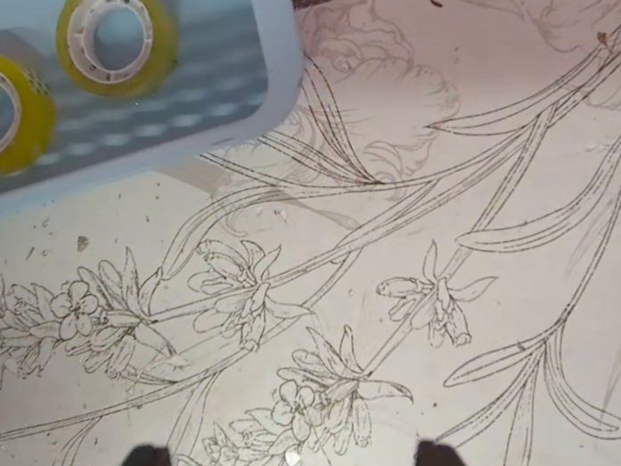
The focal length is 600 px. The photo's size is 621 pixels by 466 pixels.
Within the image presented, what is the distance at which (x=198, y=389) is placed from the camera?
0.261 m

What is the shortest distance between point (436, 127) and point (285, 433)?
0.434ft

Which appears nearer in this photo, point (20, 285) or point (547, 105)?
point (547, 105)

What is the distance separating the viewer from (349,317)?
254 millimetres

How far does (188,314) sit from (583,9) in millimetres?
201

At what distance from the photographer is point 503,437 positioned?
253 mm

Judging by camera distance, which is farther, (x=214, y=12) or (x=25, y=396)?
(x=25, y=396)

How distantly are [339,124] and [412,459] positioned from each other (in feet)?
0.424

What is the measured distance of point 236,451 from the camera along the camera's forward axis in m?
0.261

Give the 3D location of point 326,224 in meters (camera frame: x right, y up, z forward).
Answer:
(0.006, 0.005, 0.252)

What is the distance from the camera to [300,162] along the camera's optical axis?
25.0 centimetres

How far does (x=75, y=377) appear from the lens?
26.4cm

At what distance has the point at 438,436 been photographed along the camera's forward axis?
0.837 feet

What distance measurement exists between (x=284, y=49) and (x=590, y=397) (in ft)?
0.591

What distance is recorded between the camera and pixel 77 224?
0.259 m

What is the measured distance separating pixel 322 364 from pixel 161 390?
6.8 centimetres

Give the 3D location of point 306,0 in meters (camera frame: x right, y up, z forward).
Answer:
(-0.002, 0.093, 0.245)

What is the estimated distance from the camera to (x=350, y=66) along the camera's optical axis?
0.246m

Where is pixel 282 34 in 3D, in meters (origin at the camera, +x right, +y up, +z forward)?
(-0.008, 0.053, 0.164)

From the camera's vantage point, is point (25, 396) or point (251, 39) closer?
point (251, 39)

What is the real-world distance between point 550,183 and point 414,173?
5.4cm
